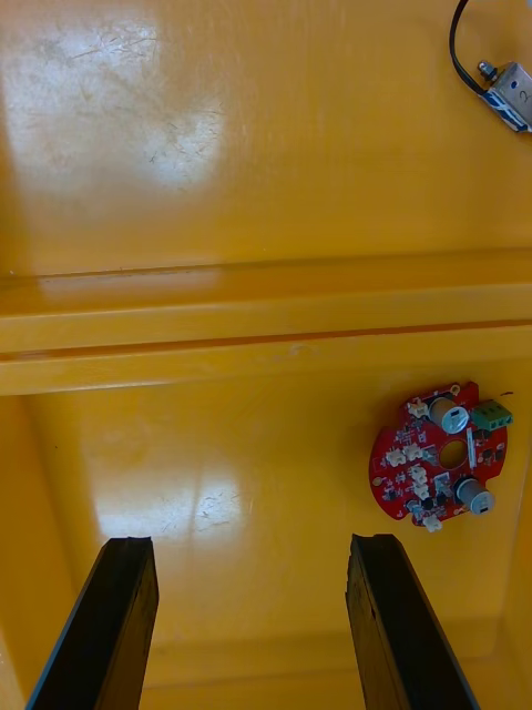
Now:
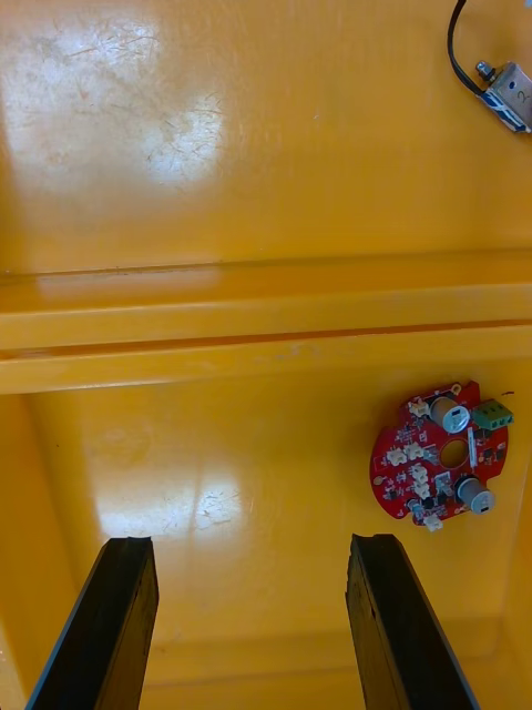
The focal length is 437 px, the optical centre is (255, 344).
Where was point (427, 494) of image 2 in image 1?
[426, 494]
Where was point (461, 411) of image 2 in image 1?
[460, 411]
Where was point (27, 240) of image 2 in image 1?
[28, 240]
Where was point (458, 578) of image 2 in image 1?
[457, 579]
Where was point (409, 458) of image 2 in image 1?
[408, 459]
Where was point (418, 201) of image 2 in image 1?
[418, 203]
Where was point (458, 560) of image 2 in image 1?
[457, 561]
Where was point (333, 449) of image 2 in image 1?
[333, 450]
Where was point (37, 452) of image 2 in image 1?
[36, 453]
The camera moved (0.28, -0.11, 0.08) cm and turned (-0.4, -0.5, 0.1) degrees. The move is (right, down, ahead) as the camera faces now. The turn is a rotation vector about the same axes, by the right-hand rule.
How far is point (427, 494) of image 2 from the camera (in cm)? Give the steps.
In image 1: (426, 494)
Lens distortion: small
Without the rotation = (426, 494) rotated by (0.4, 0.5, -0.1) degrees = (430, 491)
Disparity in x = 430 − 427 = 3 px, too small to triangulate
Depth by eye ≈ 25.9 cm
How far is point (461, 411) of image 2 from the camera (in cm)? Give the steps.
In image 1: (460, 411)
Lens distortion: small
Without the rotation = (460, 411) rotated by (0.4, 0.5, -0.1) degrees = (465, 408)
Disparity in x = 465 − 461 = 4 px, too small to triangulate
Depth by eye ≈ 23.3 cm
